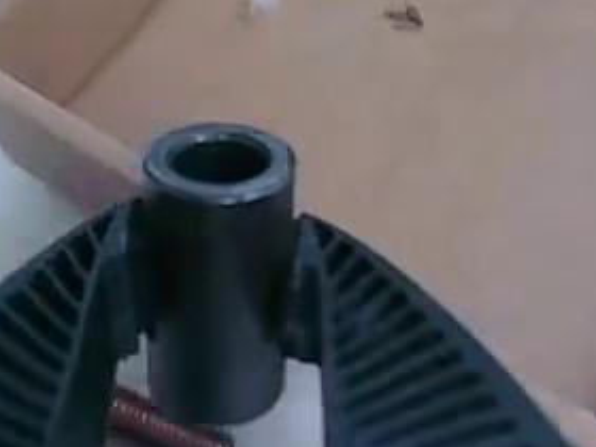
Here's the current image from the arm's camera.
<question>What's the actual width across the black cylindrical sleeve seen at (222, 337)? [millimeters]</question>
<answer>19 mm</answer>
